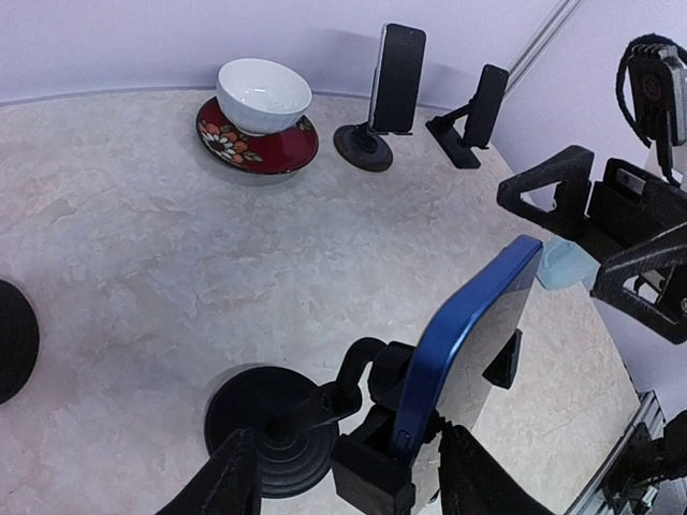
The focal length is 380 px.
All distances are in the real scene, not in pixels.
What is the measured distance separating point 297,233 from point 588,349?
0.501 meters

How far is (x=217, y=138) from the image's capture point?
1.396 ft

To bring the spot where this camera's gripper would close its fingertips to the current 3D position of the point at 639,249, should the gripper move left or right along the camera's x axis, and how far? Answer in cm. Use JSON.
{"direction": "right", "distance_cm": 12.4}

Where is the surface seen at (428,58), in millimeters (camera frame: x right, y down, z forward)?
(156, -371, 627)

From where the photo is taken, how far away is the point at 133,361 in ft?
0.890

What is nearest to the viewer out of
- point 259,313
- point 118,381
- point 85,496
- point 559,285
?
point 85,496

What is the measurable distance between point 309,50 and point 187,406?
509 millimetres

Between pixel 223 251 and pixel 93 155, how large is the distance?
19.6cm

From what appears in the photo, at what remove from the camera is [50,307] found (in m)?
0.258

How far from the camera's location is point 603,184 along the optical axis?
0.215 meters

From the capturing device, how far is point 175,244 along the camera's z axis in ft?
1.127

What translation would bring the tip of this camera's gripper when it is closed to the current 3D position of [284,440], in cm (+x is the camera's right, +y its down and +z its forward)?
(-4.9, 9.5, 18.2)

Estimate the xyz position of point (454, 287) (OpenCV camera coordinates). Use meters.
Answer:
(0.139, 0.037, 0.467)

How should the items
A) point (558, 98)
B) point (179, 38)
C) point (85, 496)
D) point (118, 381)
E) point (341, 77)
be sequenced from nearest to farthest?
point (85, 496) < point (118, 381) < point (179, 38) < point (341, 77) < point (558, 98)

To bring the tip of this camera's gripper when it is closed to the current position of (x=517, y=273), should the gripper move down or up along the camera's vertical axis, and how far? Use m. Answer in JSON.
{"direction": "up", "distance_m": 0.047}

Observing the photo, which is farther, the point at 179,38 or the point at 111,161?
the point at 179,38

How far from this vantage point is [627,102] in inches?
21.20

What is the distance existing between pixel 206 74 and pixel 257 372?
42.9 cm

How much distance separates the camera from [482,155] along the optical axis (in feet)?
2.290

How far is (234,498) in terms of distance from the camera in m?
0.073

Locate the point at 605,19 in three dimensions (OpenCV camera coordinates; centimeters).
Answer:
(52.0, -47.5, 52.3)

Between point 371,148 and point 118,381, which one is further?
point 371,148

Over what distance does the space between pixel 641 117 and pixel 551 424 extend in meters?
0.402

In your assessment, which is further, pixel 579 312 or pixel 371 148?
pixel 579 312

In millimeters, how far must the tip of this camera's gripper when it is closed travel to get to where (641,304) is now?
143

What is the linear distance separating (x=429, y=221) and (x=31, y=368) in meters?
0.491

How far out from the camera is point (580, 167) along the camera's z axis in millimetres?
211
